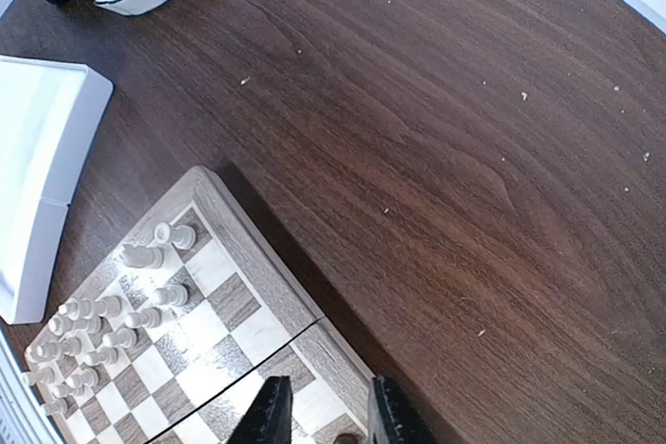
[request] By how much, and which way, is the dark square at <234, 304> off to the side of the gripper? Use a full sentence.
[reply] The left/right displacement of the dark square at <234, 304> relative to the tool tip is 6.2 centimetres to the left.
[request] In the approach direction, what's the distance between the fingertips and the dark square at <234, 304>? Use a full sentence.
[reply] The gripper's remaining advance to be level with the dark square at <234, 304> is 13.1 centimetres.
